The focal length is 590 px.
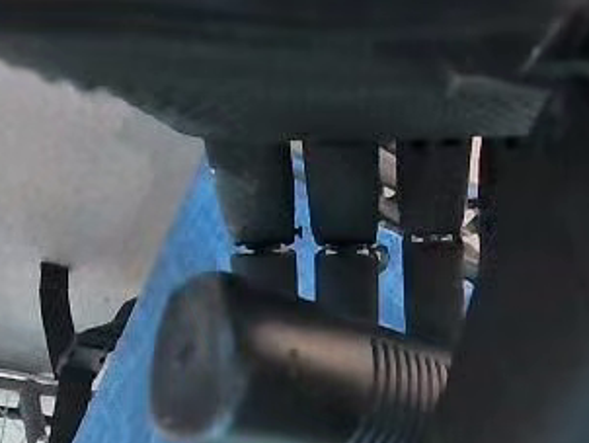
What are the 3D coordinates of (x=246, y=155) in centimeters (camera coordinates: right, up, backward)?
(-0.9, 1.3, -12.5)

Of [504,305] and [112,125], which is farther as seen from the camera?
[112,125]

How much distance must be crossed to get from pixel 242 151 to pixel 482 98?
0.228ft

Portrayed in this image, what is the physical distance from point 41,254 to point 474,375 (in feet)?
2.689

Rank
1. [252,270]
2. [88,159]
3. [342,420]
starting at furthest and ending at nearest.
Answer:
1. [88,159]
2. [252,270]
3. [342,420]

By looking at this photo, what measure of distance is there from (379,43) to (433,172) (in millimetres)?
81

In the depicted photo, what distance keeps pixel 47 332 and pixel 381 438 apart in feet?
2.686

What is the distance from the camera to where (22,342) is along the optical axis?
2.730 feet

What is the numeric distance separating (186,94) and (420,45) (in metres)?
0.028

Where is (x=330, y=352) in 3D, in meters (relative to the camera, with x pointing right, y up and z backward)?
(0.006, -0.023, -0.104)

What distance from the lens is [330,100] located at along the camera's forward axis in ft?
0.229

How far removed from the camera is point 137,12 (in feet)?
0.183

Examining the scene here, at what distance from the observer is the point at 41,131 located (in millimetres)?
770

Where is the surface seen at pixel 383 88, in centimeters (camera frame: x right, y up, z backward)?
(0.9, 1.3, -6.4)

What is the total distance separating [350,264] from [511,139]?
86 mm

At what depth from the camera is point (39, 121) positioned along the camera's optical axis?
0.766 meters

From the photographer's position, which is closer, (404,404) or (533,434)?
(533,434)

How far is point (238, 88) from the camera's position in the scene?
0.068 meters

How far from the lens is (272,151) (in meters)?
0.128

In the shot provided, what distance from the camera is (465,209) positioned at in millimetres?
136

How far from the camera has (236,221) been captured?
0.444 feet

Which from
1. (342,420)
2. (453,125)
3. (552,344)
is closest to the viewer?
(552,344)

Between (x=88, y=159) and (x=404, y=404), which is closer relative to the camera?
(x=404, y=404)
